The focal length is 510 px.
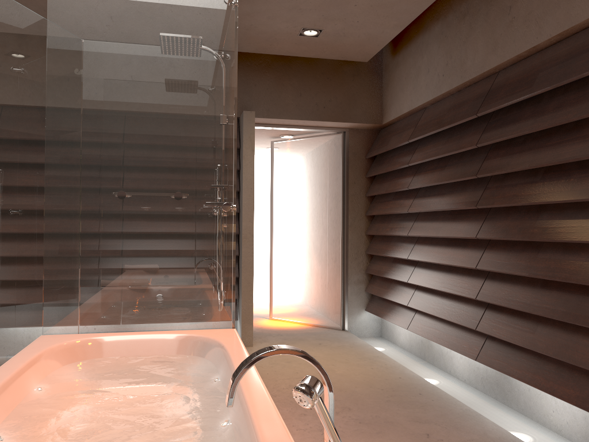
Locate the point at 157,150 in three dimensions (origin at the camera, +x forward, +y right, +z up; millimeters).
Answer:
(2505, -674, 346)

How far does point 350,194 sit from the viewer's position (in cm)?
505

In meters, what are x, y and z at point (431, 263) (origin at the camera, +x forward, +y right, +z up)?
(3.91, 1.05, -0.32)

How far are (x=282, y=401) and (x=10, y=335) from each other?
59.7 inches

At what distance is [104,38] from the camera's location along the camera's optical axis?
246 cm

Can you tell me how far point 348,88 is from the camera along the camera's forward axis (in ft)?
15.7

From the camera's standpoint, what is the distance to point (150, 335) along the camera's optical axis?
7.87ft

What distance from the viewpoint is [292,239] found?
5449mm

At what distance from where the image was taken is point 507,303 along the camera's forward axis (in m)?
2.85

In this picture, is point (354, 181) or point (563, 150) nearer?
point (563, 150)

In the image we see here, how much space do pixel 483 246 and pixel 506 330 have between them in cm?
55

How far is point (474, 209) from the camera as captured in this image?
11.0 ft

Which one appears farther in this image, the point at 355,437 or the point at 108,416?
the point at 355,437

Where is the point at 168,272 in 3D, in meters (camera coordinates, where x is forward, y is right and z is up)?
(2.51, -0.62, -0.25)

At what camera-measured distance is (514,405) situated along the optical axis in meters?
3.05

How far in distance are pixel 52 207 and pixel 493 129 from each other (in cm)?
247

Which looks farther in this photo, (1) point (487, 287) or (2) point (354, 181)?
(2) point (354, 181)

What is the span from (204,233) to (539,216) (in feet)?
5.74

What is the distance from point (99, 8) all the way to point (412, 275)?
2886 mm

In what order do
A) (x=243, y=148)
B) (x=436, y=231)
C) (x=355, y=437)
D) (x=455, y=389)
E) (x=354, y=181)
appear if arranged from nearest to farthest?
(x=355, y=437)
(x=455, y=389)
(x=436, y=231)
(x=243, y=148)
(x=354, y=181)

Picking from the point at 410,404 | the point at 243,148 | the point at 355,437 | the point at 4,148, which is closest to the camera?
the point at 355,437

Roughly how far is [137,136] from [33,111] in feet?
2.62

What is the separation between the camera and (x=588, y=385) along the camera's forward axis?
2.33 m
